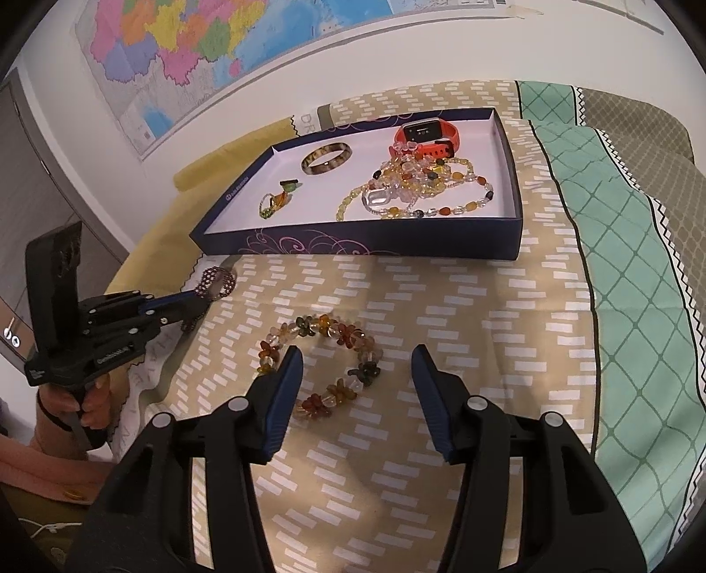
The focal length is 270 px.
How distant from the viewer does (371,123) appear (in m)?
0.274

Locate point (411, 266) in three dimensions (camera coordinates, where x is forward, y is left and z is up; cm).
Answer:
(16.3, -3.4, 1.0)

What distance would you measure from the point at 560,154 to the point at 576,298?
15.5 centimetres

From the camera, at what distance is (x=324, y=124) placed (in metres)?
0.366

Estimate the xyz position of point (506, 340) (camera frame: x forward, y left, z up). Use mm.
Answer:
(115, -73, -28)

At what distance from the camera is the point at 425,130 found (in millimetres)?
244

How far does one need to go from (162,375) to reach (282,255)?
0.497 ft

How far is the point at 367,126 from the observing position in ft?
0.915

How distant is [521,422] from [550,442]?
17 millimetres

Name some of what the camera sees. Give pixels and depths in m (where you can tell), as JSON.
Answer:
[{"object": "patterned bedspread", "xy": [441, 318], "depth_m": 0.136}, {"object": "amber stone bracelet", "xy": [327, 364]}, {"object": "wall map", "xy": [185, 49]}]

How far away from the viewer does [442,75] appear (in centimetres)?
27.2

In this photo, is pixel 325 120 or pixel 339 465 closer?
pixel 339 465

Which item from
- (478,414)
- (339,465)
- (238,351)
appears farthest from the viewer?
(238,351)

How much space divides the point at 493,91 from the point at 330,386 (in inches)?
14.62

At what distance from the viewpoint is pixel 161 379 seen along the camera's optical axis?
178 mm

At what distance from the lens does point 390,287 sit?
160 mm

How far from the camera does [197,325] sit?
0.202m

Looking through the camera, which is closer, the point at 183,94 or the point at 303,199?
the point at 303,199
